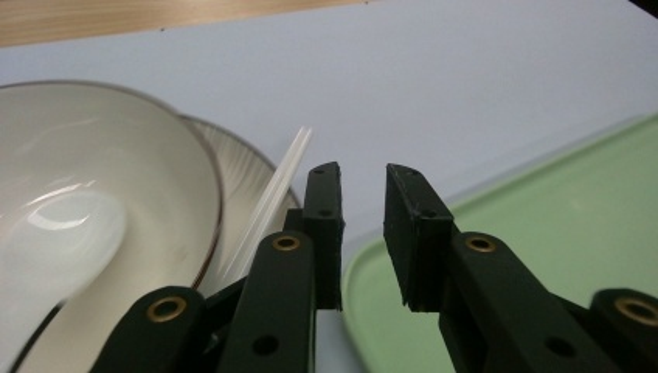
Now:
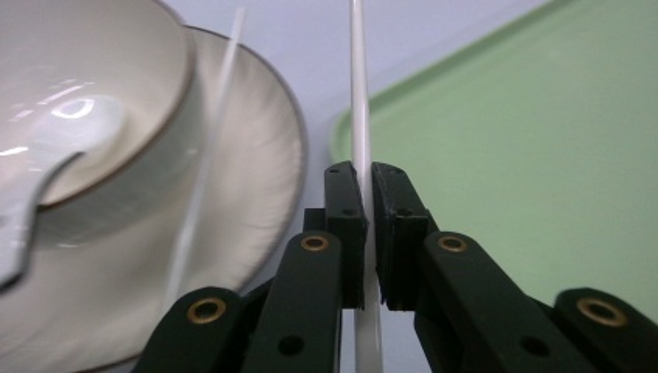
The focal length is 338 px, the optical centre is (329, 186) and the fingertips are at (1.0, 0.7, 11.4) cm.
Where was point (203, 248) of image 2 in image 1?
out of view
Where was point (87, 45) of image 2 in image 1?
[87, 147]
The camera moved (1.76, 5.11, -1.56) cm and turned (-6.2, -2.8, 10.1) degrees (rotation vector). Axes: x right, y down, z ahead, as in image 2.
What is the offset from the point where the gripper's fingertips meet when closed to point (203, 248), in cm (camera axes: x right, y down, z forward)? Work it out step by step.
Match in image 1: out of view, so can't triangulate
Depth: about 16.3 cm
Right of the camera = (x - centre x) * depth / focal length = (203 - 329) * 16.3 / 338 = -6.1 cm
Down from the camera = (y - centre y) * depth / focal length = (248 - 186) * 16.3 / 338 = 3.0 cm
Offset = (right, down, depth) - fingertips = (-6.1, 3.0, 16.3) - (1.0, 0.7, 11.4) = (-7.1, 2.3, 4.9) cm
Between the fingers? no
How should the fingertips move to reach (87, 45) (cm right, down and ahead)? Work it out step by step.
Match in image 1: (87, 147)
Lens distortion: small
Without the rotation = (87, 147) rotated by (6.2, 2.8, -10.1) degrees = (102, 153)
Shift in y = 153 - 45 = 108 px
Pixels from centre = 153 - 186 = -33 px
Depth = (focal length * move down - pixels from centre * move ahead) / shift = (338 * 5.11 - (-33) * (-1.56)) / 108 = (1727.18 - 51.48) / 108 = 1675.7 / 108 = 15.5 cm
Right of the camera: about -11.2 cm
Down from the camera: about -6.6 cm
Offset = (right, down, depth) - fingertips = (-11.2, -6.6, 15.5) - (1.0, 0.7, 11.4) = (-12.2, -7.3, 4.1) cm
Between the fingers? no
